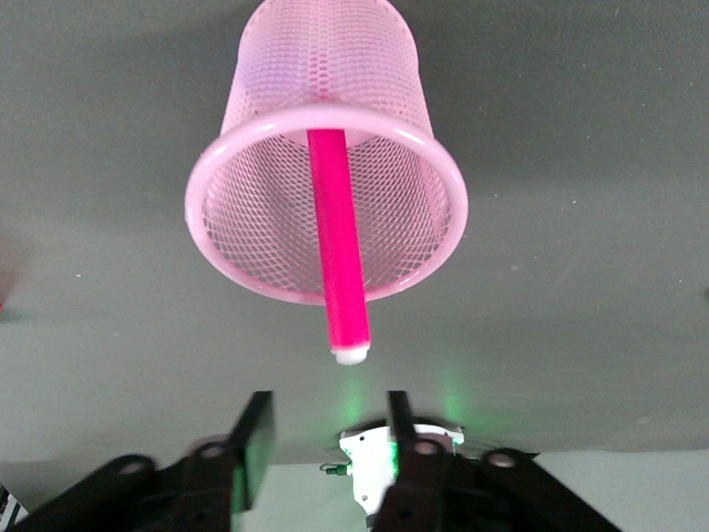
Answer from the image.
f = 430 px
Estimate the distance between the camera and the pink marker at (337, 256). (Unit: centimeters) Depth: 15.1 centimetres.
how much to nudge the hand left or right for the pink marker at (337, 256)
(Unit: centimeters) It comes to 0.3 centimetres right.
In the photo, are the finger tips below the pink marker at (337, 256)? Yes.
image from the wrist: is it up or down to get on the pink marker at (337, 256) Camera frame says up.
